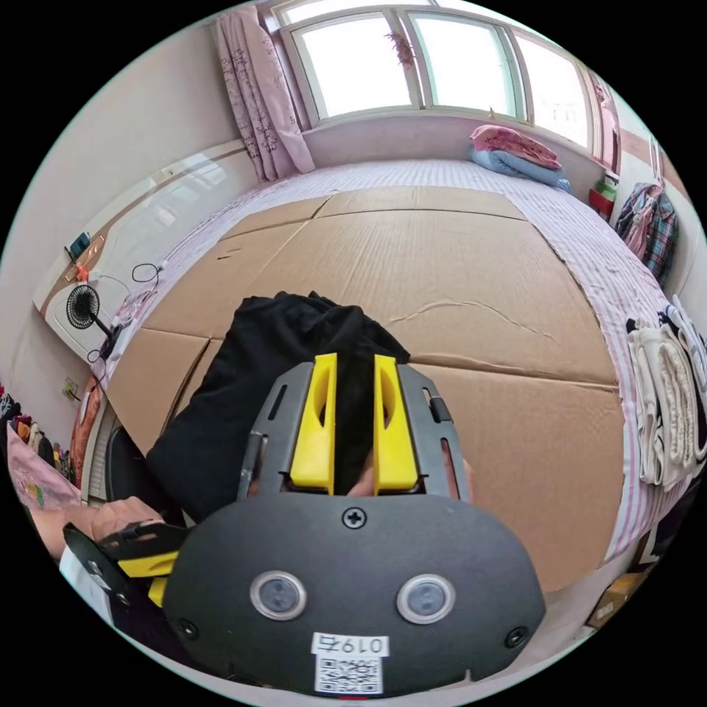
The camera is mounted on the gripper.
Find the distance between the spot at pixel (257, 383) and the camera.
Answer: 316 mm
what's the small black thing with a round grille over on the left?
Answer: it's a small electric fan.
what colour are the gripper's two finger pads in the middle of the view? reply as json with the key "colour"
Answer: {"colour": "yellow"}
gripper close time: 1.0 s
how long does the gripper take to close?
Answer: the gripper takes 1.0 s to close.
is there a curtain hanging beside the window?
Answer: yes, there is
